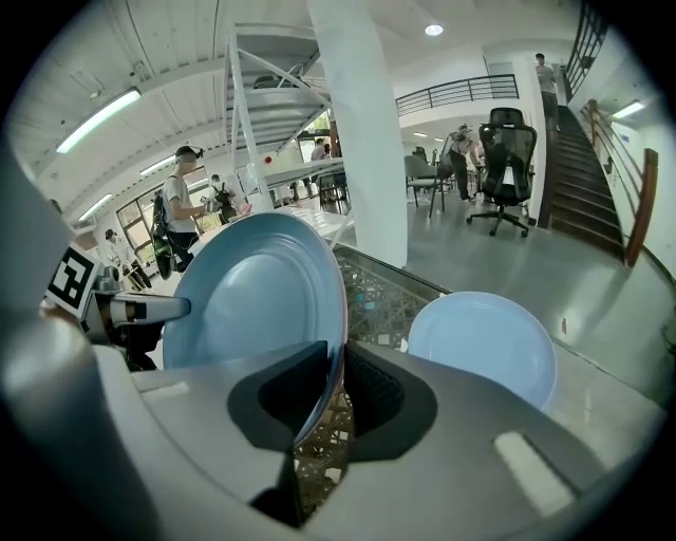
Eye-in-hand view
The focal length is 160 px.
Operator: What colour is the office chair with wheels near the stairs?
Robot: The office chair is black.
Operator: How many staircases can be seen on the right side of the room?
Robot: There is one staircase.
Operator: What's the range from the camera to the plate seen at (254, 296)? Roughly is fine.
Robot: ~0.16 m
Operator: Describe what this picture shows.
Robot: A gripper holds a plate by its edge above a table where another plate lies, in a large bright indoor space with people, chairs and a staircase behind.
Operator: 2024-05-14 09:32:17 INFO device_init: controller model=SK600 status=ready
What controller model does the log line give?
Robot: The controller model is SK600.
